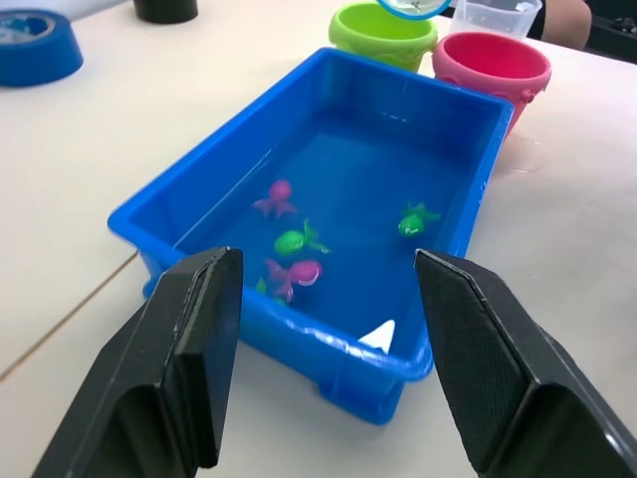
Q1. Is the point at (340, 27) more distant from the camera than 30 inches?
A1. nope

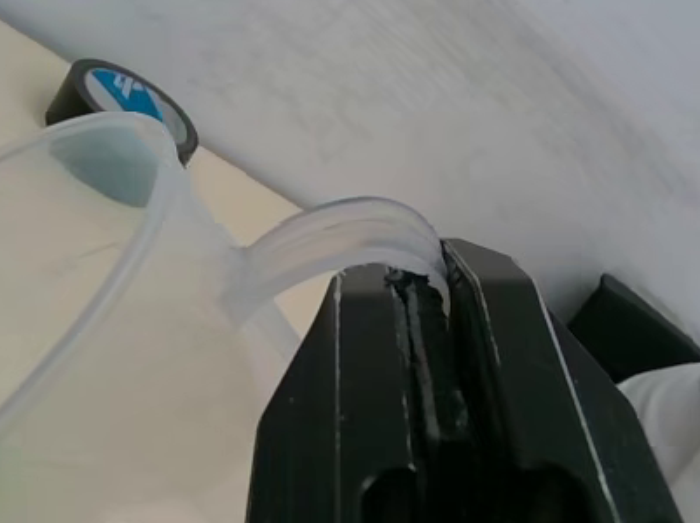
Q2. Is the point at (549, 194) more distant from the camera than 14 inches?
A2. yep

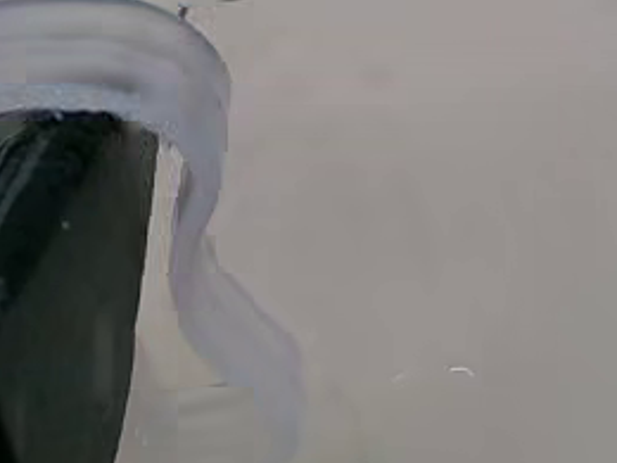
Q3. Is the point at (138, 184) more distant from the camera than 6.5 inches?
A3. nope

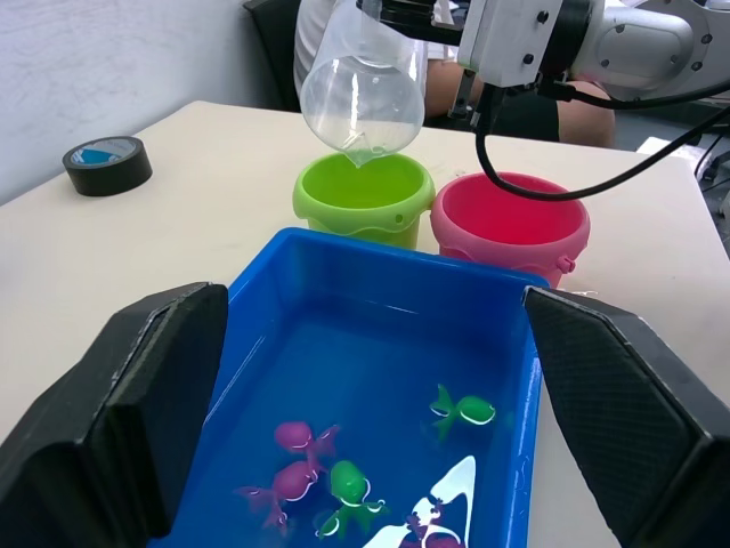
Q4. Is the point at (362, 290) more distant from the camera than 20 inches?
A4. nope

